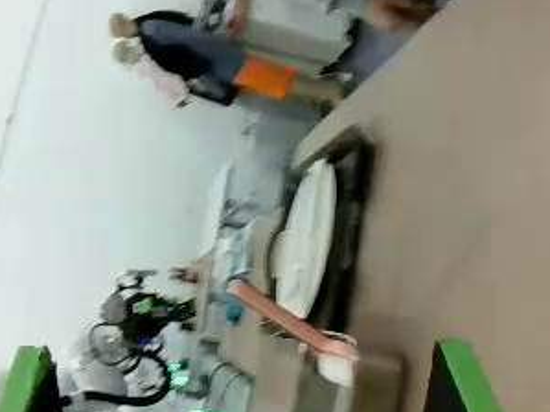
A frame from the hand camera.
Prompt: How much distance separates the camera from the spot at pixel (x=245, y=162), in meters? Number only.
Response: 5.111

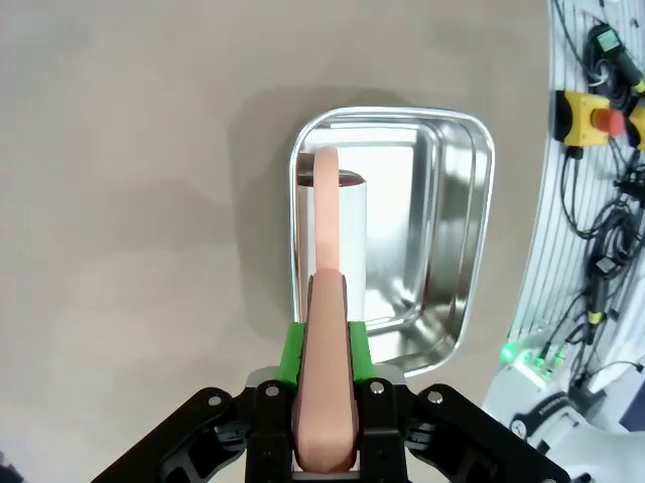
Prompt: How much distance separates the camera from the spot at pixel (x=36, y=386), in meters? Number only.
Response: 0.235

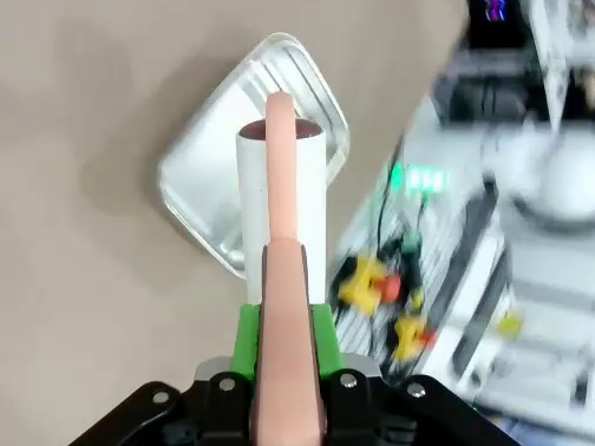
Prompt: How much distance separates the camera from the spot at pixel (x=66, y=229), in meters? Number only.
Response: 0.286

